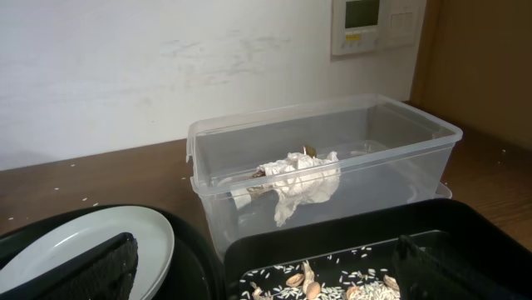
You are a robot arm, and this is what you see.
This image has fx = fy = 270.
Side of the tub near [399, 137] with respect to the end effector: left or right?

right

Forward distance along the approach axis, fingertips to the tub in cm?

32.8

